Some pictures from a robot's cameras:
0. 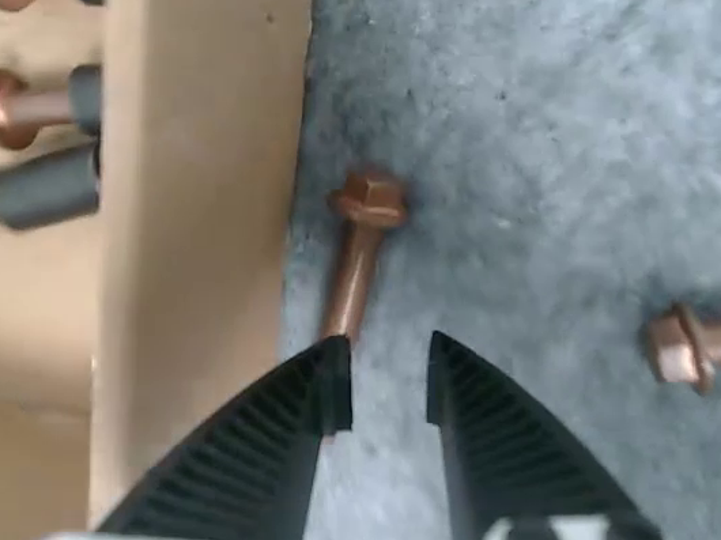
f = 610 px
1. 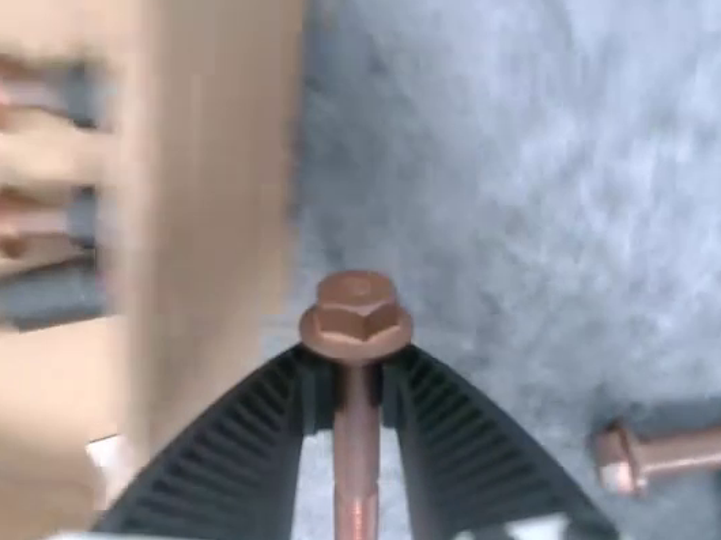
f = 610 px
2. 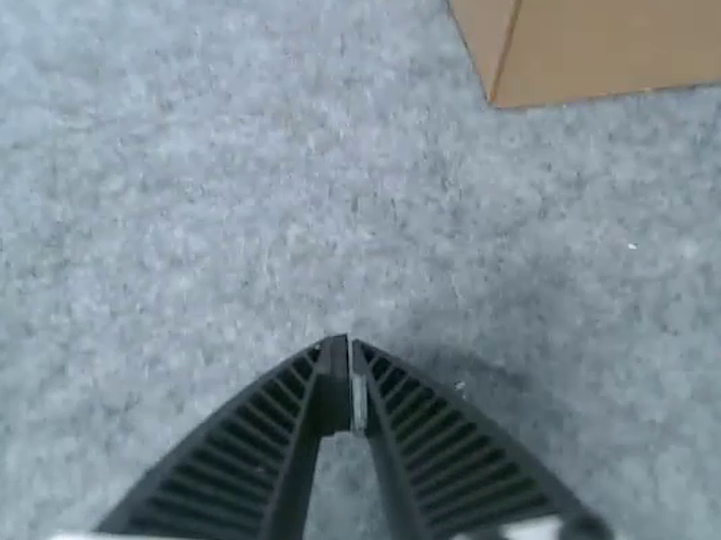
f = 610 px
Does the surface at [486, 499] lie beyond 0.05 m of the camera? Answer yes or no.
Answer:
yes
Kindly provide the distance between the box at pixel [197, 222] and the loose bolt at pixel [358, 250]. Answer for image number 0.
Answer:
About 0.04 m apart.
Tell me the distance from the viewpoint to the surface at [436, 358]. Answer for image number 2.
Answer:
The surface at [436, 358] sits about 0.19 m away.
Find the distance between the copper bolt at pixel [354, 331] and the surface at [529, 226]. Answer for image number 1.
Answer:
Just about 0.06 m.
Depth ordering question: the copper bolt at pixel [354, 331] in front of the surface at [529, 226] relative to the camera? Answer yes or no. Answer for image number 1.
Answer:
yes
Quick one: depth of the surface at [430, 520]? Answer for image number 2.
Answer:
The surface at [430, 520] sits about 0.08 m away.
